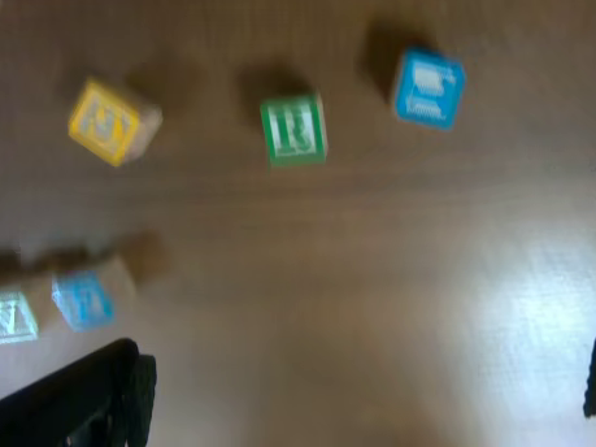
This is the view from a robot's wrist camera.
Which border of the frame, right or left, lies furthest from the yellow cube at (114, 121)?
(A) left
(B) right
B

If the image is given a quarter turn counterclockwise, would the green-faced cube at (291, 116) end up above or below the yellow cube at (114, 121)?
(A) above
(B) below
A

